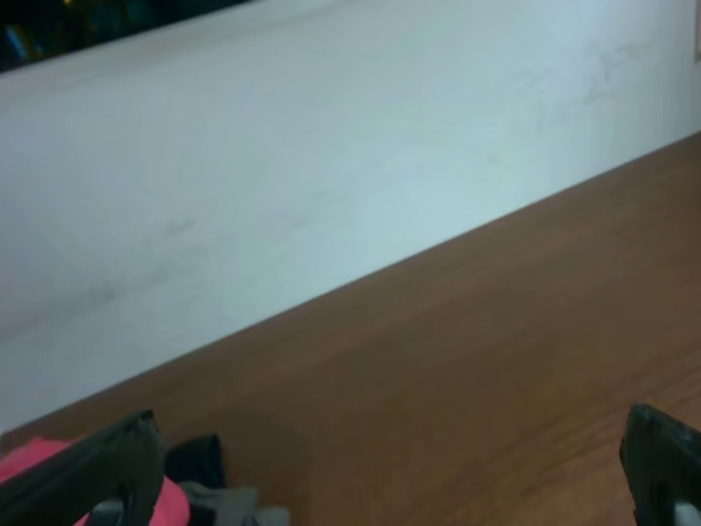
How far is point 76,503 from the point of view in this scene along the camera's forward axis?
0.075 m

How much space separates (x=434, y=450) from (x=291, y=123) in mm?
423

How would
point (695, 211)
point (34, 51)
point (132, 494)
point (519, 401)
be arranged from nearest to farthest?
1. point (132, 494)
2. point (519, 401)
3. point (34, 51)
4. point (695, 211)

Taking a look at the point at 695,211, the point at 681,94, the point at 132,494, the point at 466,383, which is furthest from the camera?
the point at 681,94

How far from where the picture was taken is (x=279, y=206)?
647 mm

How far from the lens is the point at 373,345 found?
1.855 feet

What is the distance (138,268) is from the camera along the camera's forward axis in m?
0.626

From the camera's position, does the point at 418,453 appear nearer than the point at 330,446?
Yes

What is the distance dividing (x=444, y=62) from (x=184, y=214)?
0.396 metres

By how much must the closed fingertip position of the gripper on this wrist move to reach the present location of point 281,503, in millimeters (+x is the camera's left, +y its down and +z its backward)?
(67, 174, -320)

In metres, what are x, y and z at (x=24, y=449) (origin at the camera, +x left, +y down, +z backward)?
(0.235, 0.135, -0.364)

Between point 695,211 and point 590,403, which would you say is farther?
point 695,211

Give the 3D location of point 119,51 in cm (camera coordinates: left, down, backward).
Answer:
(24.9, -22.9, -53.7)

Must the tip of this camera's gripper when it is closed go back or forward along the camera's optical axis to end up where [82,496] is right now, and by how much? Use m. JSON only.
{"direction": "back", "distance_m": 0.019}

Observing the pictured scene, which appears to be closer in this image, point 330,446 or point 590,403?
point 590,403

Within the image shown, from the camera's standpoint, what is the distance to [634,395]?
1.278 ft

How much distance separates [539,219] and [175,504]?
0.603m

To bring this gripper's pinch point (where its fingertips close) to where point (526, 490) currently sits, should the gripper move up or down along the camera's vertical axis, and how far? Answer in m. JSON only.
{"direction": "down", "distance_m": 0.141}

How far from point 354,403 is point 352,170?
0.318 m

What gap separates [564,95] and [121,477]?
0.779 metres

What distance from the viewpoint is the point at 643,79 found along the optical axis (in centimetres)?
73.4

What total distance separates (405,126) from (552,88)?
0.247 metres

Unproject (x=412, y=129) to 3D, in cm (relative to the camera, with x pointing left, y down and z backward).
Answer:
(-8.8, -18.6, -65.7)

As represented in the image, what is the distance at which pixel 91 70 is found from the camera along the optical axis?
53.6 cm

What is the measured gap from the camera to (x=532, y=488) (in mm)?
351

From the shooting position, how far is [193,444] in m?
0.496

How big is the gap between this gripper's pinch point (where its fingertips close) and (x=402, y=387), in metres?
0.408
